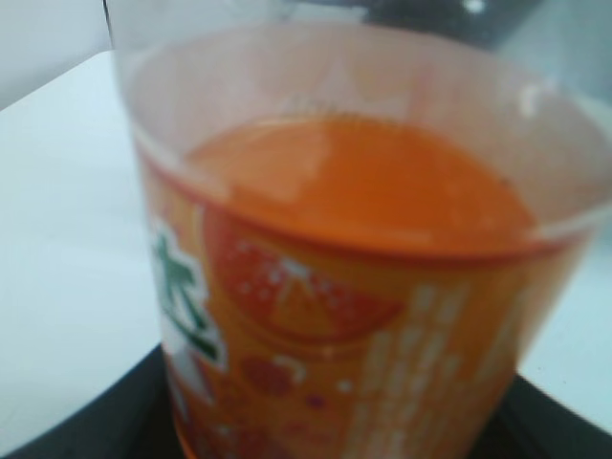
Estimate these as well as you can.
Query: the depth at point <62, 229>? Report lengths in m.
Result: ~0.308 meters
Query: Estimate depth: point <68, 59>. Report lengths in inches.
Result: ~20.8 inches
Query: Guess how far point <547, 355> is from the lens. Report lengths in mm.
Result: ~246 millimeters
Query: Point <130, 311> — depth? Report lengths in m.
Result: ~0.260 meters
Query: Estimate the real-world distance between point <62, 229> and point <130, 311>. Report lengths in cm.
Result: ~9.0 centimeters
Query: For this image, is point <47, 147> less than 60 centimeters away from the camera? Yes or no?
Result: yes
